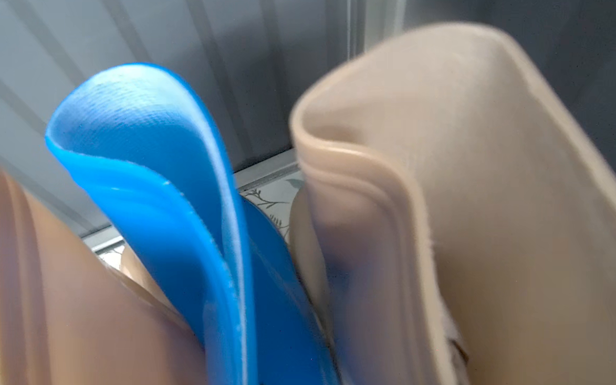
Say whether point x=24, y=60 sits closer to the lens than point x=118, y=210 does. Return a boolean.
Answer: false
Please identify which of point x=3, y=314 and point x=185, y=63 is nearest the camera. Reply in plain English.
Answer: Point x=3, y=314, by the look of it.
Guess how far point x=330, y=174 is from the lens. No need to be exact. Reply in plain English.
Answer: Point x=330, y=174 sits about 10 centimetres away.
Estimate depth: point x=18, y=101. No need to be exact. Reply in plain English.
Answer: Approximately 26 centimetres.
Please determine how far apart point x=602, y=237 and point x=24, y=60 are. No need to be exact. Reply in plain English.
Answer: Straight line: 34 centimetres.
